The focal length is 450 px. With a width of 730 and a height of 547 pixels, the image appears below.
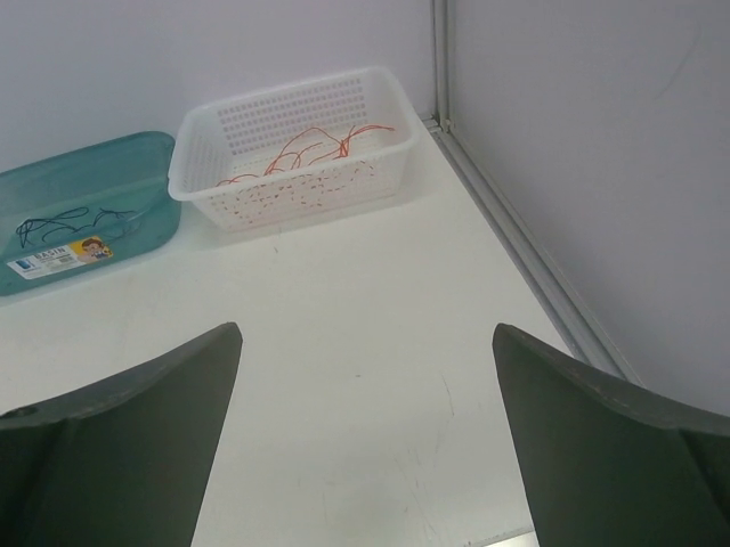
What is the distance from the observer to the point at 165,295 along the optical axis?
0.620 meters

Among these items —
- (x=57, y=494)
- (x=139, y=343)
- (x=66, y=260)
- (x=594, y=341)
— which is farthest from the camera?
(x=66, y=260)

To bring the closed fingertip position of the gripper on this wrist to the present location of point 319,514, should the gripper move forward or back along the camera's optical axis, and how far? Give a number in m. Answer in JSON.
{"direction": "forward", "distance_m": 0.256}

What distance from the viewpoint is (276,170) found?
2.546ft

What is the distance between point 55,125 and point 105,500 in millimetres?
855

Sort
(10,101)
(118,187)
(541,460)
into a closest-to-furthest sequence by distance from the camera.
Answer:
1. (541,460)
2. (10,101)
3. (118,187)

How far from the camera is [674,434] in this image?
0.205ft

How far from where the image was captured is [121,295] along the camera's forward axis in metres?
0.633

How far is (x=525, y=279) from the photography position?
56.4 centimetres

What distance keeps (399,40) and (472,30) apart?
0.481 feet

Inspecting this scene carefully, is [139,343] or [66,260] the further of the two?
[66,260]

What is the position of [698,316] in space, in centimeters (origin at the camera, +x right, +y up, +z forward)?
(28.0, -3.7, 39.0)

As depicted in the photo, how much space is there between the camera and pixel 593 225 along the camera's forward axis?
503 mm

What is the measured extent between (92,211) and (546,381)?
0.868 meters

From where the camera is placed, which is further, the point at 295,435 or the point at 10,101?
the point at 10,101

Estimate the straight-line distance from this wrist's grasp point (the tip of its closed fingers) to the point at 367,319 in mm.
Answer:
396

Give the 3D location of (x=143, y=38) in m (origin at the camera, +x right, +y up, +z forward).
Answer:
(-0.347, 0.354, 0.678)

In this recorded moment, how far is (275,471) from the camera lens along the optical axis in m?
0.437

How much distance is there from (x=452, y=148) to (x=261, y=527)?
2.121 feet

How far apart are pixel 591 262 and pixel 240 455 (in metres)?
0.438

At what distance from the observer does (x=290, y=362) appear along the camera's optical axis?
1.700 ft

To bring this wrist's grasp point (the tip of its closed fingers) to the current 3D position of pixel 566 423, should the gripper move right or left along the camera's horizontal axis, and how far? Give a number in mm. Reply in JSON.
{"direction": "right", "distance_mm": 42}

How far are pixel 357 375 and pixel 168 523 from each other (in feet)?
1.317

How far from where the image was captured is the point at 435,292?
559 mm

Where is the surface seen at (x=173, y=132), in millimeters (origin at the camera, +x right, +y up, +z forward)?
(-346, 244, 784)

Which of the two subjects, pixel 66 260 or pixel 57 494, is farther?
pixel 66 260

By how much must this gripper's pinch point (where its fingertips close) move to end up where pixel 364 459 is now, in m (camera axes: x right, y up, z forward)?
(-0.007, -0.161, 0.283)
